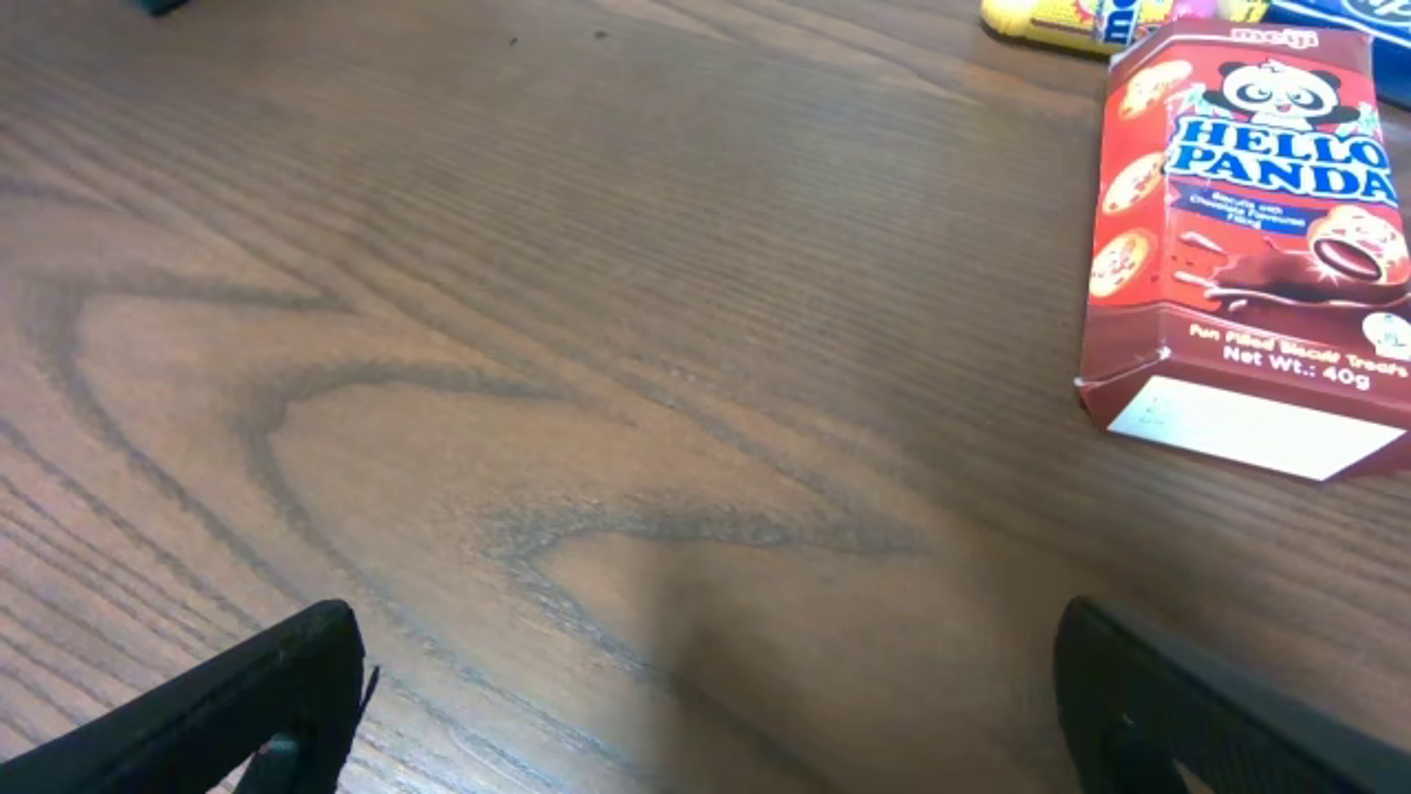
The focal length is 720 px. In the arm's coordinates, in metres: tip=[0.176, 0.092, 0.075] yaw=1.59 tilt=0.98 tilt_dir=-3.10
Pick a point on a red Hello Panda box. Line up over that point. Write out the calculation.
Red Hello Panda box: at (1246, 331)
Spot straight below the gripper: (716, 735)
Offset right in the picture ≈ 0.131 m
Offset up in the picture ≈ 0.083 m
Picture right, in the arm's axes = (cos(yaw), sin(yaw)) = (cos(1.59), sin(1.59)) = (-0.019, 1.000)
Picture up, in the arm's axes = (-sin(yaw), cos(yaw)) = (-1.000, -0.019)
Move = offset right · picture right + offset up · picture up = 0.131 · (-0.019, 1.000) + 0.083 · (-1.000, -0.019) = (-0.085, 0.129) m
New position = tip + move = (0.176, 0.092) + (-0.085, 0.129) = (0.091, 0.221) m
Distance to move = √((-0.085)² + 0.129²) = 0.154 m
Lined up to begin with (within 0.02 m)? 0.154 ≥ 0.02, so no
